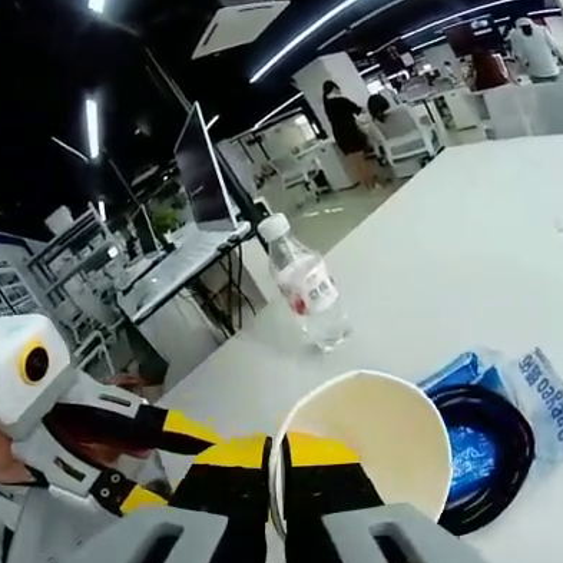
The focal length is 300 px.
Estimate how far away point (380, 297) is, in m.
0.41
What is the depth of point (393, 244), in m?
0.51
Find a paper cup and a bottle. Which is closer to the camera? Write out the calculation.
Paper cup: pixel (373, 410), depth: about 11.4 cm
Bottle: pixel (300, 271), depth: about 31.9 cm
Depths: 11.4 < 31.9
Answer: paper cup
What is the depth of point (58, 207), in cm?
392.0
